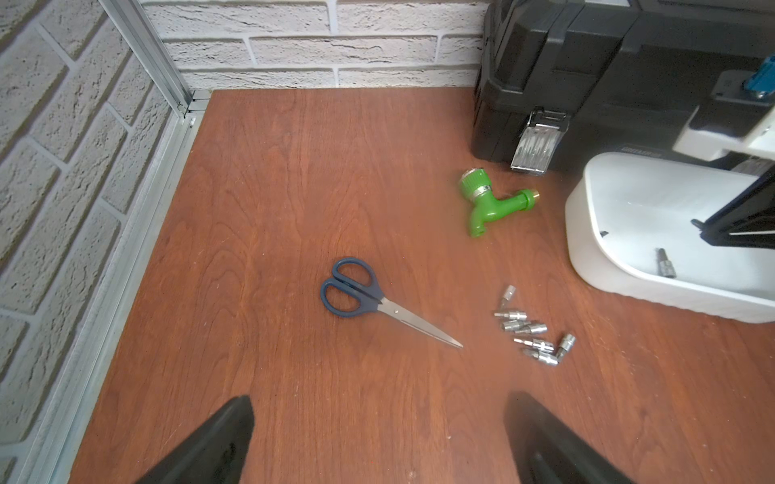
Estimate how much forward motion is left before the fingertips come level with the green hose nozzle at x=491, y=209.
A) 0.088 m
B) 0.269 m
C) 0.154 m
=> B
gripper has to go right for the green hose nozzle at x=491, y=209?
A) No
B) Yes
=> B
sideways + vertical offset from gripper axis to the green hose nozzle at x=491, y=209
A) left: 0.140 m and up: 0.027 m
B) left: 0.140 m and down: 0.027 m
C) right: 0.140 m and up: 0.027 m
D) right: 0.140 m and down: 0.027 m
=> D
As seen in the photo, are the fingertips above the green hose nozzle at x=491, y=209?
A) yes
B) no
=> B
